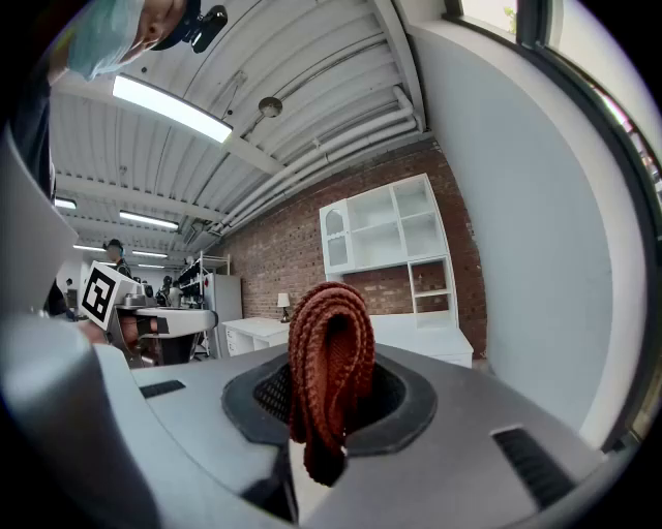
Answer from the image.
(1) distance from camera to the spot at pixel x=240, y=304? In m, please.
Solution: The spot at pixel x=240, y=304 sits about 2.68 meters away.
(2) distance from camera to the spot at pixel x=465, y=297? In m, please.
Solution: The spot at pixel x=465, y=297 sits about 1.09 meters away.
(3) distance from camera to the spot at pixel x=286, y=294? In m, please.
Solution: The spot at pixel x=286, y=294 sits about 2.02 meters away.
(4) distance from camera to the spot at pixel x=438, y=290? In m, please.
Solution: The spot at pixel x=438, y=290 sits about 1.11 meters away.
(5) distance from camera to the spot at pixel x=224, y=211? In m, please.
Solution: The spot at pixel x=224, y=211 sits about 2.95 meters away.
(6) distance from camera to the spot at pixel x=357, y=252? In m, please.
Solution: The spot at pixel x=357, y=252 sits about 1.38 meters away.
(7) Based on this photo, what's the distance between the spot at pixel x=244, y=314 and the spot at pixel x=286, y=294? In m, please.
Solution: It comes to 1.41 meters.
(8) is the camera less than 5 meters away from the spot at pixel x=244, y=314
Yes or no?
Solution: Yes.
